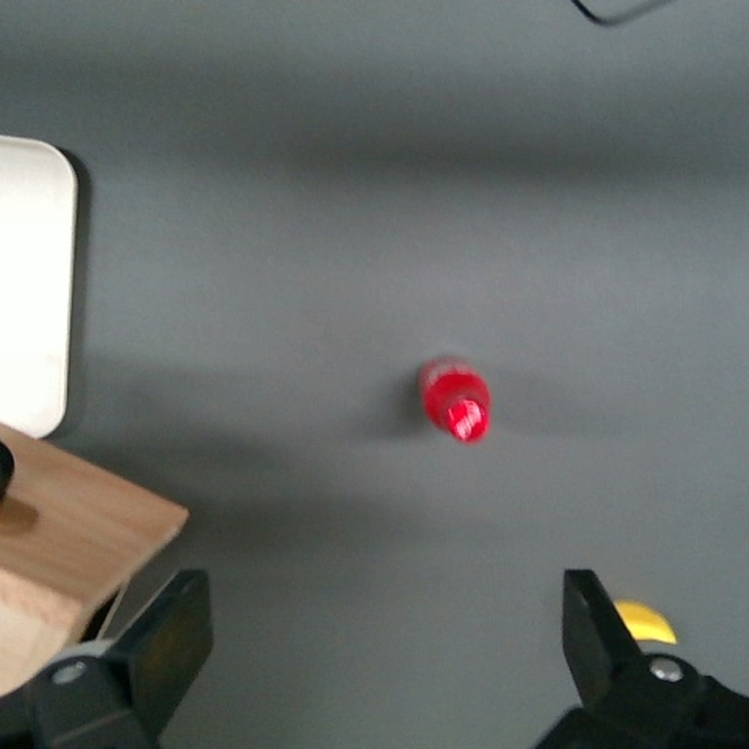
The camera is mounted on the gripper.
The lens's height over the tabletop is 573 mm.
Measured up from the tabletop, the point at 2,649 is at 290 mm.
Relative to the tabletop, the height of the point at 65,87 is 0 mm.
